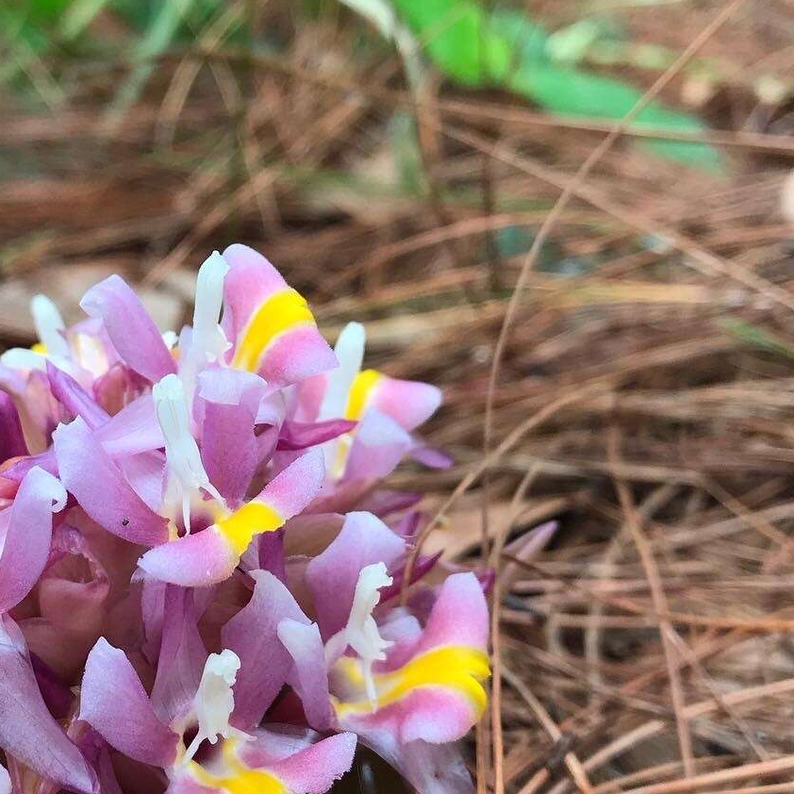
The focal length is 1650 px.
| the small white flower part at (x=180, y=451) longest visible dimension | 1.6 centimetres |
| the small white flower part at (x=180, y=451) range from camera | 16.9 centimetres |
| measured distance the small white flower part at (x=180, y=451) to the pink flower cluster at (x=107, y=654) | 2.2 centimetres |
